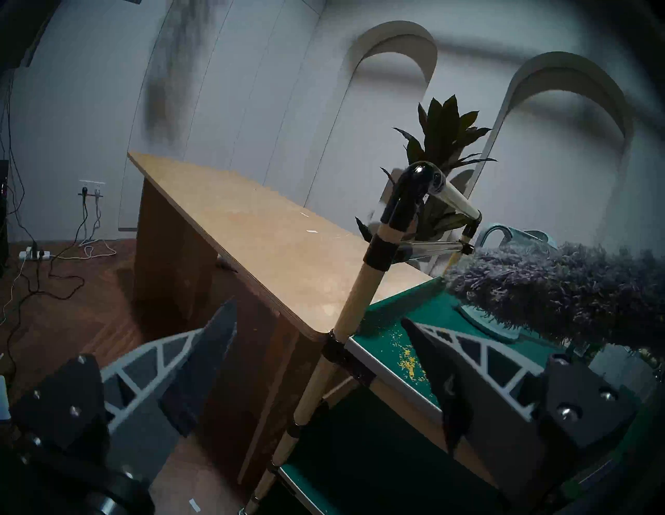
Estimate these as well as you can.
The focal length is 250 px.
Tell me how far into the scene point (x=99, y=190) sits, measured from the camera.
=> about 4.7ft
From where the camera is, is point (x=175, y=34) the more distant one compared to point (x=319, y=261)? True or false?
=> true
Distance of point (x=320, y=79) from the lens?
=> about 6.6ft
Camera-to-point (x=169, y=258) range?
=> about 4.2ft
